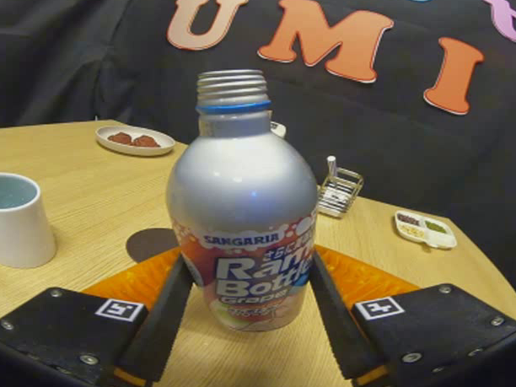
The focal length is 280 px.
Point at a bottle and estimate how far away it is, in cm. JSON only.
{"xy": [244, 211], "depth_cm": 9.1}
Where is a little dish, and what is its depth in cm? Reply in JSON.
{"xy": [425, 229], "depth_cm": 48.9}
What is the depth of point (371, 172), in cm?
76.0
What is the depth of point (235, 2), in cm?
78.6
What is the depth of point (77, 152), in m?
0.512
